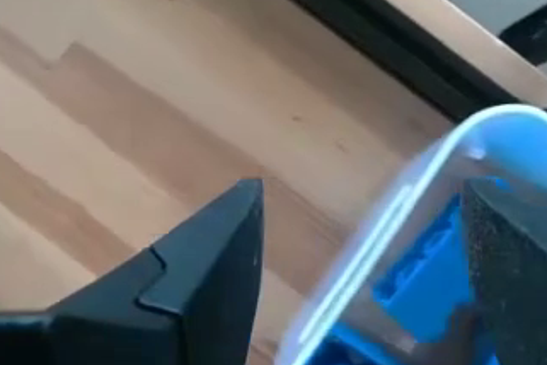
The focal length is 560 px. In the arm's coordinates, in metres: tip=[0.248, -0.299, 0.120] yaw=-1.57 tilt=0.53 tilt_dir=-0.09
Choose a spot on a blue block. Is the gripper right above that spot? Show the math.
Blue block: pixel (425, 289)
Where the gripper would land: (321, 202)
Offset right in the image ≈ 0.038 m
Offset up in the image ≈ -0.033 m
Image right, in the arm's axes = (cos(yaw), sin(yaw)) = (cos(-1.57), sin(-1.57)) = (0.001, -1.000)
Image up, in the arm's axes = (-sin(yaw), cos(yaw)) = (1.000, 0.001)
Move = offset right × image right + offset up × image up = 0.038 × (0.001, -1.000) + (-0.033) × (1.000, 0.001) = (-0.033, -0.038) m
Goal = tip + move = (0.248, -0.299) + (-0.033, -0.038) = (0.215, -0.337) m
Length of the move = √((-0.033)² + (-0.038)²) = 0.050 m
Lined up (within 0.02 m)? 0.050 ≥ 0.02, so no
